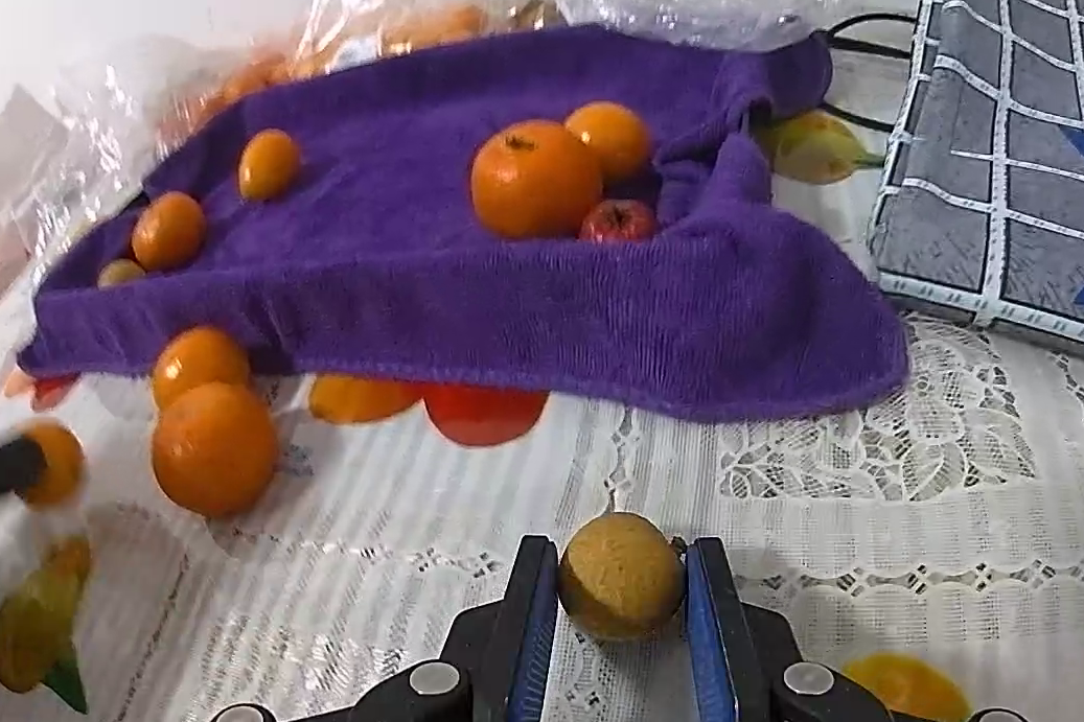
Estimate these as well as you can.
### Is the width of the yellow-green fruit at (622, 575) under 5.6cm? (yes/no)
Yes

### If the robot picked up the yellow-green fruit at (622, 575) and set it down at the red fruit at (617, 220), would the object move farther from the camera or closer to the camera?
Farther

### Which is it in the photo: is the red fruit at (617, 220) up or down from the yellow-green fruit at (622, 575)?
Up

